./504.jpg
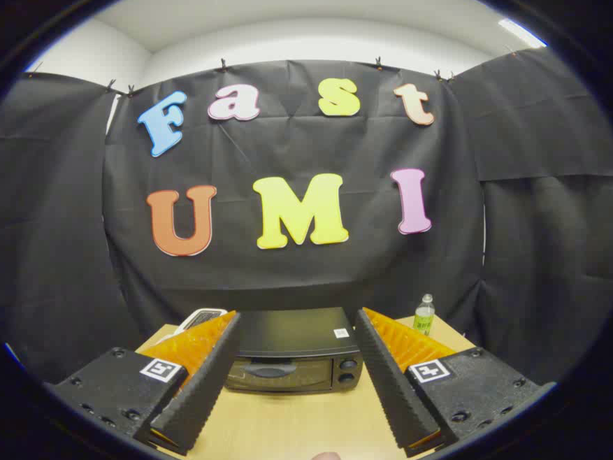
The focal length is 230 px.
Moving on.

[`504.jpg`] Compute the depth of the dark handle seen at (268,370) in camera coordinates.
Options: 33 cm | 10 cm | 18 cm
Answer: 33 cm
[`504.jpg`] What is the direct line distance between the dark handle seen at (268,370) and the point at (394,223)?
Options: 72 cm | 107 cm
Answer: 72 cm
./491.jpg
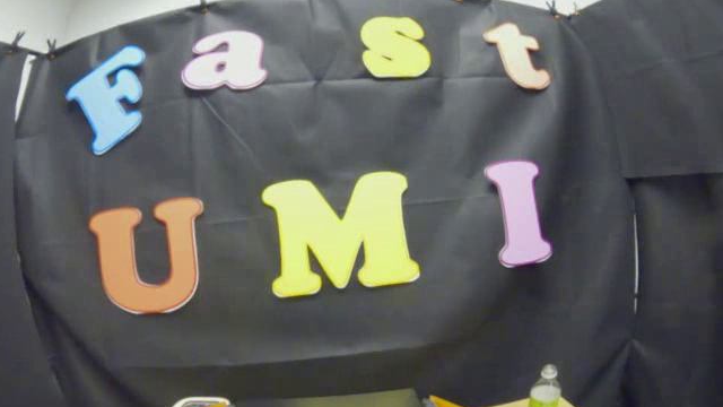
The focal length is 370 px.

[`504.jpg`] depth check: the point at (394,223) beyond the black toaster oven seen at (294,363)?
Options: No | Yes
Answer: Yes
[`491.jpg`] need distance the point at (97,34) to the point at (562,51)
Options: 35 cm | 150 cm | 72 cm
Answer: 150 cm
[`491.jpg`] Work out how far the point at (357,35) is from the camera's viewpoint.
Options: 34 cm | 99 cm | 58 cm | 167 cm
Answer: 99 cm
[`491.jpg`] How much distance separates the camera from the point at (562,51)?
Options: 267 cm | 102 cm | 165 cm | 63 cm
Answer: 102 cm
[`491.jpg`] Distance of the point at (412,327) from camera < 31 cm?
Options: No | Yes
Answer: No
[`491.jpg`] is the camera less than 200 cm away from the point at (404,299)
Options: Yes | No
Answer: Yes
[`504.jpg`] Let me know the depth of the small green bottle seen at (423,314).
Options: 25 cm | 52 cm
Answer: 52 cm
